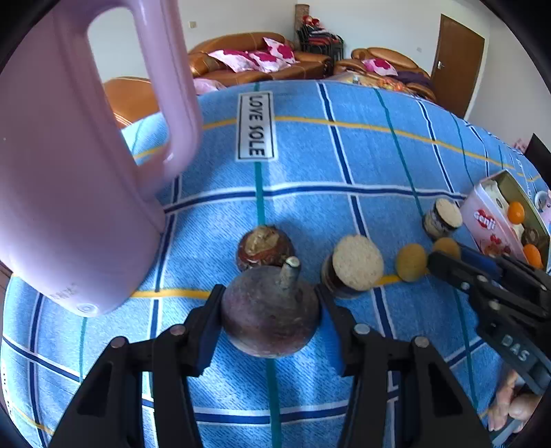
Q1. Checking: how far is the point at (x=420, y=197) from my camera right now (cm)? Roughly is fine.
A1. Depth: 17 cm.

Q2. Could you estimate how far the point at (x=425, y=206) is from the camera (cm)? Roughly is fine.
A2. The camera is 17 cm from the point at (x=425, y=206).

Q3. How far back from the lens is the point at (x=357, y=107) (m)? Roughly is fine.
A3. 0.20 m from the camera.

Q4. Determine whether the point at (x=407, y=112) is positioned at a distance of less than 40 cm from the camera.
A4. yes

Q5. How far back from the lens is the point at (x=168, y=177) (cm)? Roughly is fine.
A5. Close to 13 cm.

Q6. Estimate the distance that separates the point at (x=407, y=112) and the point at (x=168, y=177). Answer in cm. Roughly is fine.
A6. Close to 29 cm.

